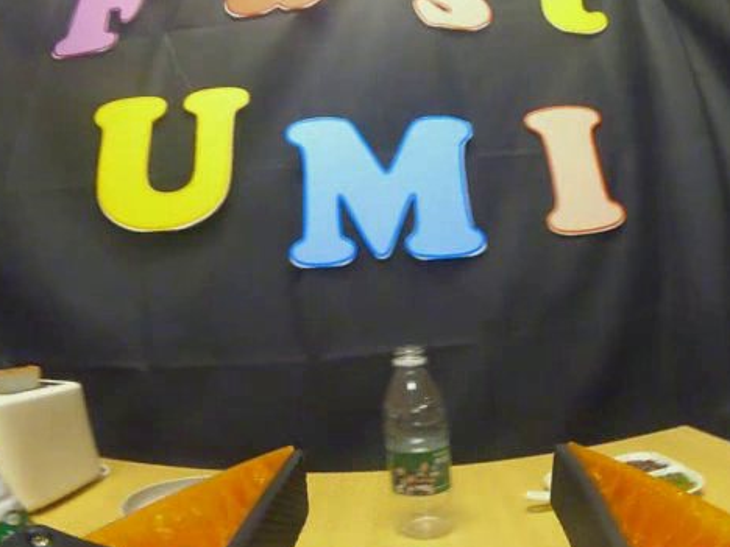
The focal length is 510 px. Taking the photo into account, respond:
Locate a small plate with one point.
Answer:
(662, 469)

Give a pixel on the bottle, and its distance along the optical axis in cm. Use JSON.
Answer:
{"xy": [417, 441], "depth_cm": 42.7}

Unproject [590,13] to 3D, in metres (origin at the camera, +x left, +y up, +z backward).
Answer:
(-0.508, 0.707, -0.971)

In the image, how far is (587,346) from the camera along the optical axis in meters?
0.862

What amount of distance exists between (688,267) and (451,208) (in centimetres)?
49.3

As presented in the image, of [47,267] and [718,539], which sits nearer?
[718,539]

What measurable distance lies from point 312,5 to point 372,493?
1039mm

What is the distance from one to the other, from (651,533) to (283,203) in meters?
0.850

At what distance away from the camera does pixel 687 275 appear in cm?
86.1

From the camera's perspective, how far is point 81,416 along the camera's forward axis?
1.869 ft

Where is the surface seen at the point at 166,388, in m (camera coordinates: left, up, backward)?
(0.348, -0.227, -0.820)

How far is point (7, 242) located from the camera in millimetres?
834

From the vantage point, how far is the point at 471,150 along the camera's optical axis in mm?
912

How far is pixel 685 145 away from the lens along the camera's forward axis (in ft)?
2.860

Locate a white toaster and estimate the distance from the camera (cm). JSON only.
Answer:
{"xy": [31, 437], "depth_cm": 46.0}

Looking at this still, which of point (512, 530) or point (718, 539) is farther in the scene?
point (512, 530)

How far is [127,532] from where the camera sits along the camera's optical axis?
0.091 meters

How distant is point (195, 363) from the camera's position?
0.830 m

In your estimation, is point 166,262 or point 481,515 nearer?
point 481,515

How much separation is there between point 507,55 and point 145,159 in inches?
30.17
